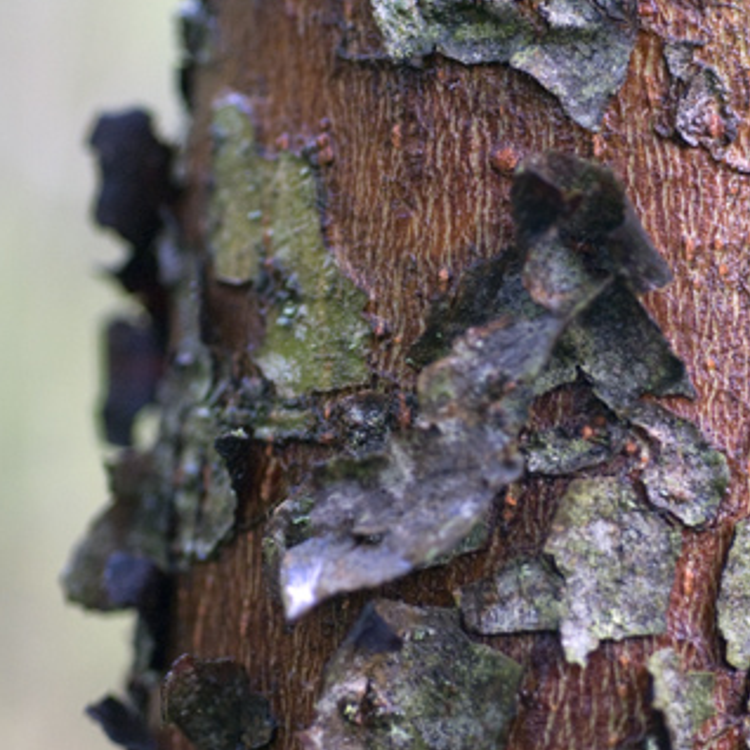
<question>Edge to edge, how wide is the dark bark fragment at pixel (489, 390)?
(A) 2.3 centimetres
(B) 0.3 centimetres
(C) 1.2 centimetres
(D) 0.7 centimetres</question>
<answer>(A)</answer>
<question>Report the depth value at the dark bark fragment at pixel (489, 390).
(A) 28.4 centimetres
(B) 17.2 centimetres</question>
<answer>(B)</answer>
